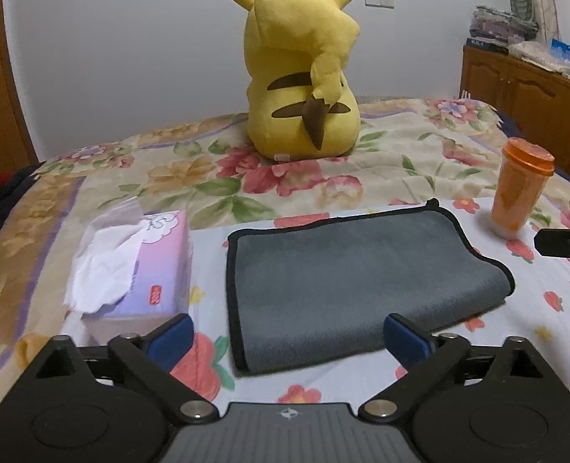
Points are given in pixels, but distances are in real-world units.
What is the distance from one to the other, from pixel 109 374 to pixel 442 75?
78.62 inches

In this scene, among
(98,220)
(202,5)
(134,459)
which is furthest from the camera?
(202,5)

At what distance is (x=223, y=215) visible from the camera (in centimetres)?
46.7

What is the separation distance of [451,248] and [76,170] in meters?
0.76

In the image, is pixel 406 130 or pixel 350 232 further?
pixel 406 130

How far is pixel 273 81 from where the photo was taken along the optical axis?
54.4 centimetres

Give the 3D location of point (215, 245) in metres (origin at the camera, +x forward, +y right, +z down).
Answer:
(0.382, -0.086, 0.017)

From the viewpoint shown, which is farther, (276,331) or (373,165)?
(373,165)

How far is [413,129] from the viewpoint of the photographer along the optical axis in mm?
724

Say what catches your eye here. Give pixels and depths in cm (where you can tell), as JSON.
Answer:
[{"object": "pink tissue box", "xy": [141, 265], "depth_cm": 26.4}, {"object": "orange lidded cup", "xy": [517, 185], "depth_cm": 31.9}, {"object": "big yellow plush toy", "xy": [300, 77], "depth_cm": 52.2}, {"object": "wooden cabinet", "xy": [548, 98]}]

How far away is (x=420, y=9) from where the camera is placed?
49.43 inches

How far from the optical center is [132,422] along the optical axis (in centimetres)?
4.9

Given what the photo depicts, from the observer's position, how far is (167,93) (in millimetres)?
1348

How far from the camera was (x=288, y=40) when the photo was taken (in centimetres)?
46.3

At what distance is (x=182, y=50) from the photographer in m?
1.23

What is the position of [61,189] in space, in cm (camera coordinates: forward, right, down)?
(53.2, -47.4, -9.5)

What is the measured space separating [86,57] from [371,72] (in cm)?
147.6

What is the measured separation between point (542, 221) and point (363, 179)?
1.134ft
